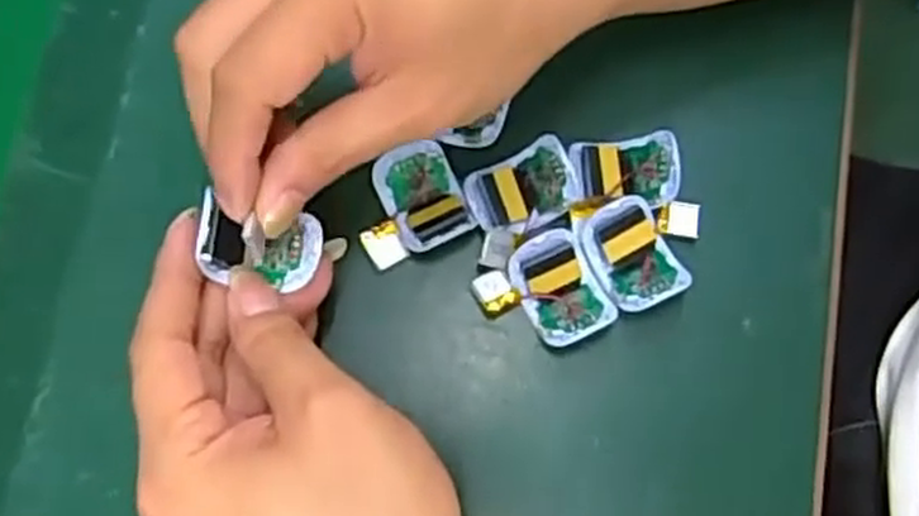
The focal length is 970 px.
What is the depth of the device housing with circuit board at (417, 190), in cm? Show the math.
Edge pixels: (398, 147), (443, 244)
Physical size ≈ 4.2 cm
Apparent size = √((443 - 398)² + (244 - 147)²) = 107 px
Depth = focal length · physical size / apparent size = 970 · 4.2 / 107 = 38.1 cm
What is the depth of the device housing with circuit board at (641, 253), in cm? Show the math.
Edge pixels: (602, 206), (661, 303)
Physical size ≈ 4.4 cm
Apparent size = √((661 - 602)² + (303 - 206)²) = 114 px
Depth = focal length · physical size / apparent size = 970 · 4.4 / 114 = 37.4 cm
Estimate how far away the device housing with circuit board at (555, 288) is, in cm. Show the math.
Edge pixels: (529, 239), (586, 338)
Physical size ≈ 4.3 cm
Apparent size = √((586 - 529)² + (338 - 239)²) = 114 px
Depth = focal length · physical size / apparent size = 970 · 4.3 / 114 = 36.6 cm
